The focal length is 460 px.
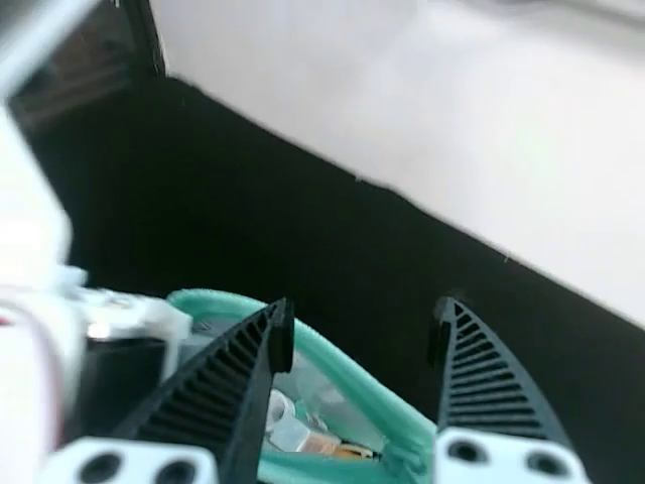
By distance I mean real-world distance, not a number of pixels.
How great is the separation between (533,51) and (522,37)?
0.012 metres

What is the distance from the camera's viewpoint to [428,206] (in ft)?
1.578

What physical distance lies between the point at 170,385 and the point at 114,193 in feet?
1.610

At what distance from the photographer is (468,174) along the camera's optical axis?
423mm

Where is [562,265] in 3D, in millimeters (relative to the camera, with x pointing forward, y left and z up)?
(416, -222, -28)

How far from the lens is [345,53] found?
0.431 metres

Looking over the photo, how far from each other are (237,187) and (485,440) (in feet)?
1.591

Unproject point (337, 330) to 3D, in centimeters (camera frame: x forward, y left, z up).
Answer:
(40.9, -1.7, -8.5)

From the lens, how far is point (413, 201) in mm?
493

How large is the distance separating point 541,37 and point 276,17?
0.857ft

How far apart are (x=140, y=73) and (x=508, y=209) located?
0.550m

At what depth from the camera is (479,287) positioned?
0.435 m

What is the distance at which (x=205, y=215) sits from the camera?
1.666 ft

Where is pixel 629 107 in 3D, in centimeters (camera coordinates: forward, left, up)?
(29.7, -20.2, 8.3)

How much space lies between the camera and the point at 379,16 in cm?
38.1

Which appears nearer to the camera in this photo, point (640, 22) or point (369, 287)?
point (640, 22)

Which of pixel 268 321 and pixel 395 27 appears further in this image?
pixel 395 27

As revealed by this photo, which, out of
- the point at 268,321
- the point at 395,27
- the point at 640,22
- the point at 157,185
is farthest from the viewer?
the point at 157,185

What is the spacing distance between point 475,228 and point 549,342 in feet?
0.406

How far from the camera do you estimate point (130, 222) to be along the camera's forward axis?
500mm

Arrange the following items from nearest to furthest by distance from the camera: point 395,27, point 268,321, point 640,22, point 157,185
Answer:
1. point 268,321
2. point 640,22
3. point 395,27
4. point 157,185

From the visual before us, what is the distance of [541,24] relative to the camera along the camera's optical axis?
30.0cm
